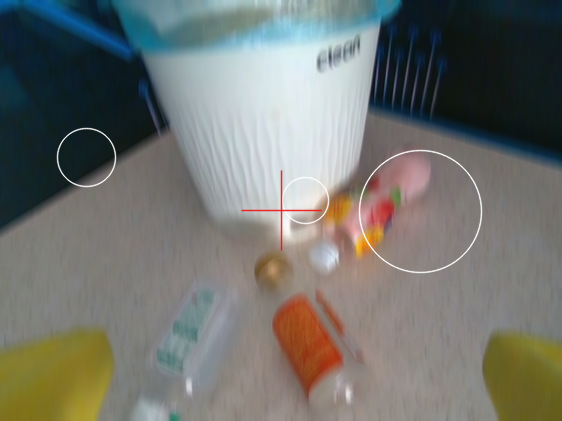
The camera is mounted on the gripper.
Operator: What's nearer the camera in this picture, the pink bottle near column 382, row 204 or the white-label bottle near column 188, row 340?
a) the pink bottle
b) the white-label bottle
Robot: b)
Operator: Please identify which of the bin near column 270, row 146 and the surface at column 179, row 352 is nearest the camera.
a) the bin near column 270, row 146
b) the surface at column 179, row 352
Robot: b)
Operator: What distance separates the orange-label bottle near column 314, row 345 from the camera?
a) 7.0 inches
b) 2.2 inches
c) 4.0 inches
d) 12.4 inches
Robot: d)
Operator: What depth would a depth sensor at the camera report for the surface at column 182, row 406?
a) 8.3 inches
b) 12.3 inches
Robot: b)
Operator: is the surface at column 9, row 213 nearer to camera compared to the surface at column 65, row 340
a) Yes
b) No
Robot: b)
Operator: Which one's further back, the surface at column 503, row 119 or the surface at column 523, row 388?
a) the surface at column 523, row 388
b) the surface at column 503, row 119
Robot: b)
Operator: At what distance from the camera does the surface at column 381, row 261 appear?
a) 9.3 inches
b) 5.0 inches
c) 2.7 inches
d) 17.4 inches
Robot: d)
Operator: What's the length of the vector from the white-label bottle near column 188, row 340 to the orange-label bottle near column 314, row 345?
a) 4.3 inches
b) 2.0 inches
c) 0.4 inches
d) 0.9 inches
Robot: a)
